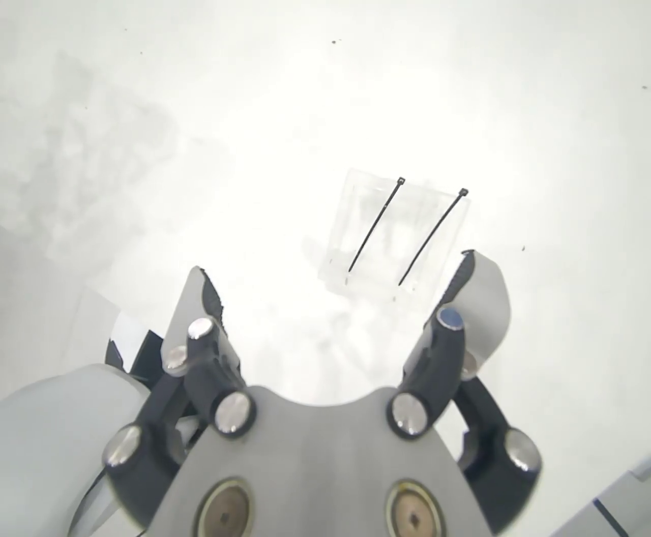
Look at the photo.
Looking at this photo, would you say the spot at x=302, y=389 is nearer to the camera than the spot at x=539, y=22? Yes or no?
No.

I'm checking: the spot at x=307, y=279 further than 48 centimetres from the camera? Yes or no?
No.

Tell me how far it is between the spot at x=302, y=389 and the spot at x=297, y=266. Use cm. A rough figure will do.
14 centimetres.

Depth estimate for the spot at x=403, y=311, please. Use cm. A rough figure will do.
23 centimetres.

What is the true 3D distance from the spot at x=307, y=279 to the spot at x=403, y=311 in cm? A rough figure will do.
10 centimetres.

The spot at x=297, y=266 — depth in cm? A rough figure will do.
23 centimetres.

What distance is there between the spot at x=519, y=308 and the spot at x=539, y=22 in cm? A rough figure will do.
23 centimetres.

